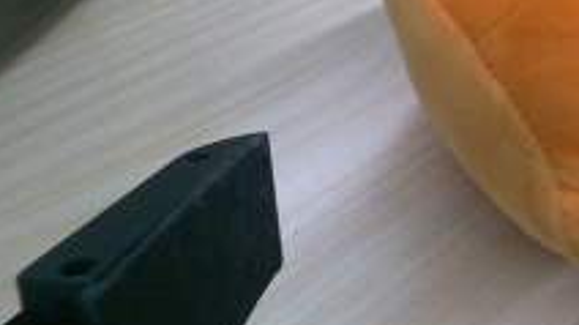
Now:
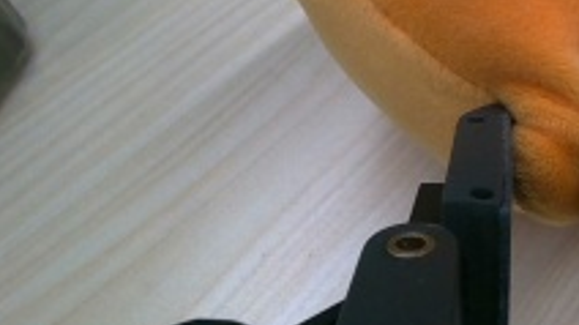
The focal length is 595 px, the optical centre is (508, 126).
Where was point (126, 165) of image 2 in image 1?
[177, 111]
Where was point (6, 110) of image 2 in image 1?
[65, 25]
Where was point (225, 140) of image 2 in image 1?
[275, 112]
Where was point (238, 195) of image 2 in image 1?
[281, 168]
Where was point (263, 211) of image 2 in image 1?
[302, 189]
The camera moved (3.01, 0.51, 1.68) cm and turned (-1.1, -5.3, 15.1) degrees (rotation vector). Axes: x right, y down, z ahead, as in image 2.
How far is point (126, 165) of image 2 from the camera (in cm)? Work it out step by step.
In image 1: (177, 111)
Lens distortion: small
With the camera's turn undone = (177, 111) rotated by (1.1, 5.3, -15.1) degrees = (251, 176)
Shift in x = 251 - 126 = 125 px
Pixels from centre = 251 - 508 = -257 px
Depth = (focal length * move right - pixels from centre * move ahead) / shift = (595 * 3.01 - (-257) * 1.68) / 125 = (1790.95 - (-431.76)) / 125 = 2222.71 / 125 = 17.8 cm
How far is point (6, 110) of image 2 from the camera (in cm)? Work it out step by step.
In image 1: (65, 25)
Lens distortion: too large to triangulate
Estimated depth ≈ 19.0 cm
